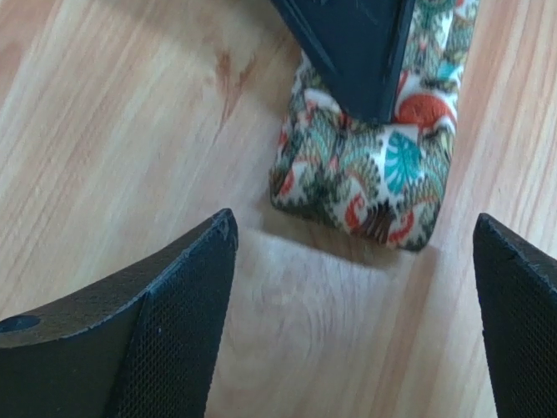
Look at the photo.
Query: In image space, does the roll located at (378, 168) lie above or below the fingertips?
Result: Above.
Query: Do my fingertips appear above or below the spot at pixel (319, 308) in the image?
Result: Above.
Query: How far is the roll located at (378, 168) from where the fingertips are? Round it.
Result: Around 2 cm.
